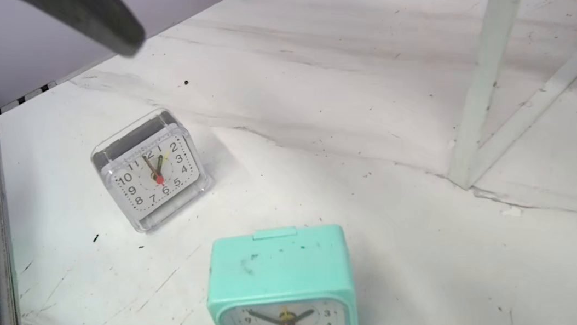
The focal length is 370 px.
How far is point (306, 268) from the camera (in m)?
0.15
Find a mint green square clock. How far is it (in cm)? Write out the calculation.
Location: (280, 305)
Edges: (207, 305), (354, 293)
Size in pixels = √((354 - 207)² + (305 - 293)²) = 147 px
Actual size ≈ 5.8 cm
Depth = focal length · actual size / size in pixels = 370 · 5.8 / 147 = 14.6 cm
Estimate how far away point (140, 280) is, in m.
0.23
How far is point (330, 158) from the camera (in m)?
0.27
